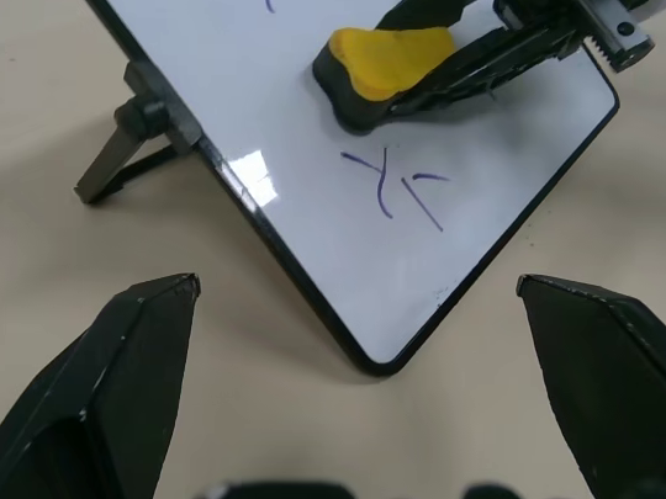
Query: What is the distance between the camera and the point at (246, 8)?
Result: Maybe 19.2 cm.
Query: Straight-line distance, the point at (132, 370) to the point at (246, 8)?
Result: Looks like 16.9 cm.
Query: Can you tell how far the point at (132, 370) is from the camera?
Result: It's 6.8 cm away.
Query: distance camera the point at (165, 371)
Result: Depth: 8.0 cm.
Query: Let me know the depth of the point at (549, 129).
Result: Roughly 27.7 cm from the viewpoint.
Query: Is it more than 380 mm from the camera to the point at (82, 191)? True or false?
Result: false
